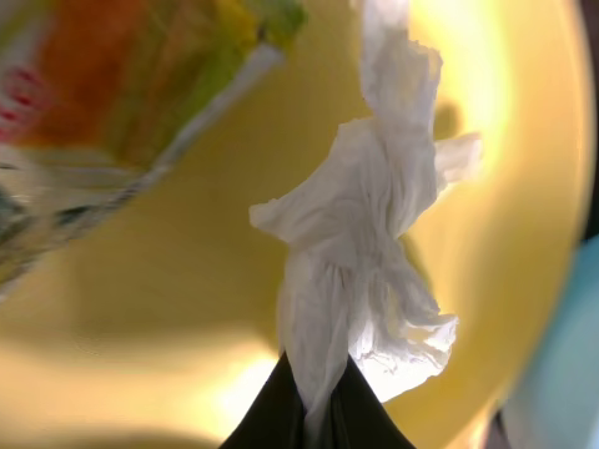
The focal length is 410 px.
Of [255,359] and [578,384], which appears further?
[255,359]

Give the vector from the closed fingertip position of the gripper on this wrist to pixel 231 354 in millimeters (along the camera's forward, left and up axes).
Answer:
(16, 20, -2)

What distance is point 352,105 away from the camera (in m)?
0.103

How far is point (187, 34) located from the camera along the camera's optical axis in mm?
88

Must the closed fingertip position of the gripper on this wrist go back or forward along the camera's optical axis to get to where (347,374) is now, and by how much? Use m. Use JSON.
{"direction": "back", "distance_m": 0.020}

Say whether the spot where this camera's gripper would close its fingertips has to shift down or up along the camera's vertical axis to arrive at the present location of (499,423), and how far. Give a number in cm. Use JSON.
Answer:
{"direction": "down", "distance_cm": 3.1}

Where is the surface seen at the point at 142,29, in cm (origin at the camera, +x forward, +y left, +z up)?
(8.6, 3.3, 4.1)

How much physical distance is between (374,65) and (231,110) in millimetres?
36

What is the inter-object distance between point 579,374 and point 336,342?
0.056 meters

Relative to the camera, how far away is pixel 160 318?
4.23 inches

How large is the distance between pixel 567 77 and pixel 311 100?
6.0 cm

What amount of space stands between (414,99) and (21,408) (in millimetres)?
123

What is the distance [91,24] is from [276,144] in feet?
0.152

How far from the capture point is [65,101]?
0.087 metres

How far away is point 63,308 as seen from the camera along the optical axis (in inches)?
4.09

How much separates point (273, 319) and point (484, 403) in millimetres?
59

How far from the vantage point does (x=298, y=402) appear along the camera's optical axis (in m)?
0.070

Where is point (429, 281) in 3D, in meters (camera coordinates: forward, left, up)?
(0.115, -0.037, -0.016)

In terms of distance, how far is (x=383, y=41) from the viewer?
0.093 m

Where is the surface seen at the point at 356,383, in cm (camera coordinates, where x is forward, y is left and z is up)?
(7.2, -1.0, -2.8)

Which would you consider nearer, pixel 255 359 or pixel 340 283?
pixel 340 283

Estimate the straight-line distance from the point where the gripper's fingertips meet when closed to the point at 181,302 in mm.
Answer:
37

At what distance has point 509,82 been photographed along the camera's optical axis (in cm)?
9.8

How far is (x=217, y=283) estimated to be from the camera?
108 mm
